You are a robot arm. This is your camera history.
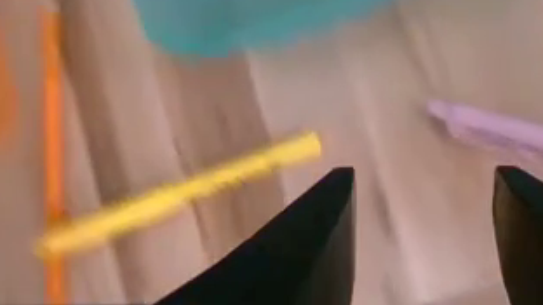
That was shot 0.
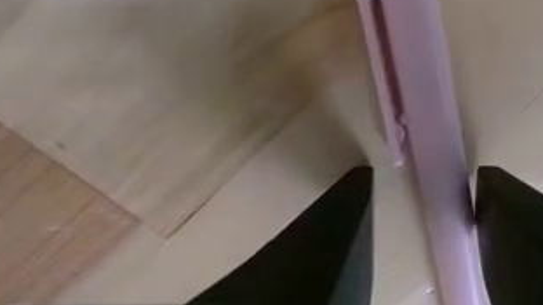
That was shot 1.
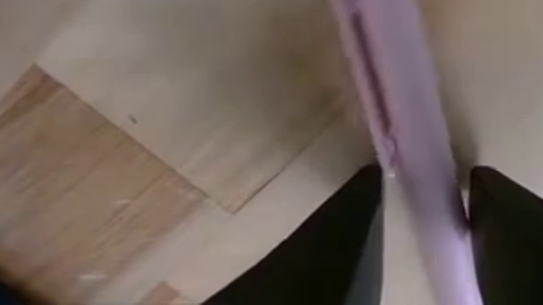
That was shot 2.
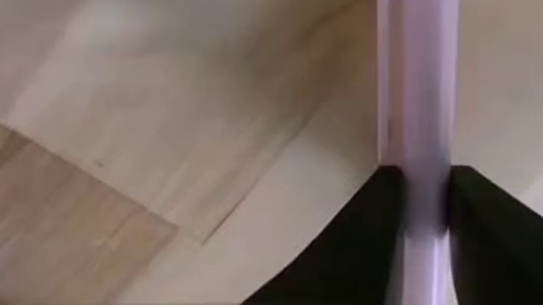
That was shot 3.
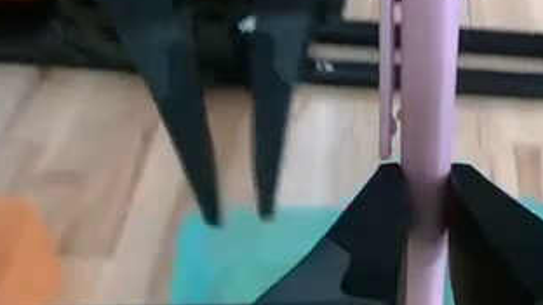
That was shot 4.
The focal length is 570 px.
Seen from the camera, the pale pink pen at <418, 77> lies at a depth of 10 centimetres.
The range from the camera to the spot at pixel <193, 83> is 18 centimetres.
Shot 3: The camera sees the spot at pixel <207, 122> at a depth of 11 centimetres.
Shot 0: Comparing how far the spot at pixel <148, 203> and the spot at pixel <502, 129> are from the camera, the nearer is the spot at pixel <502, 129>.
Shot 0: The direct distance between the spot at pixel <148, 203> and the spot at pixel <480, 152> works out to 15 centimetres.
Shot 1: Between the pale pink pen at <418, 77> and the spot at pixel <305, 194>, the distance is 3 centimetres.
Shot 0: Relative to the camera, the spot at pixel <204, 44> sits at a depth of 27 centimetres.
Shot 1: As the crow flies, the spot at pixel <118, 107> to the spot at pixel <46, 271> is 4 centimetres.
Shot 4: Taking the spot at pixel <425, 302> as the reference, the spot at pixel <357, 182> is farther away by 36 centimetres.
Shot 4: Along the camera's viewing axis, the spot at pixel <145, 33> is 17 centimetres out.
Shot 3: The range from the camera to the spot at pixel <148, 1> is 10 centimetres.
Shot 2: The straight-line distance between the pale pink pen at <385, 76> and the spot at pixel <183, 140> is 4 centimetres.
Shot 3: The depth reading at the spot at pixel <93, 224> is 12 centimetres.
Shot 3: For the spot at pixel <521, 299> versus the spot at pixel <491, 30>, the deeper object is the spot at pixel <491, 30>.
